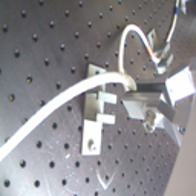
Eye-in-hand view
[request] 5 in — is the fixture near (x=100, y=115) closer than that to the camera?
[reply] No.
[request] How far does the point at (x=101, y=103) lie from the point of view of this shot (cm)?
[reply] Maybe 21.9 cm.
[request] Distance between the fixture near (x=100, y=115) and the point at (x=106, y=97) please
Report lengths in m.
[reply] Roughly 0.018 m in a straight line.
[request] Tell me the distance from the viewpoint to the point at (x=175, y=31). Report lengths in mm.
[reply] Around 371 mm.
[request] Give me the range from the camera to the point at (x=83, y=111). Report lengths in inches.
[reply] 8.0 in from the camera.
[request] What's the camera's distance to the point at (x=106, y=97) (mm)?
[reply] That's 189 mm.
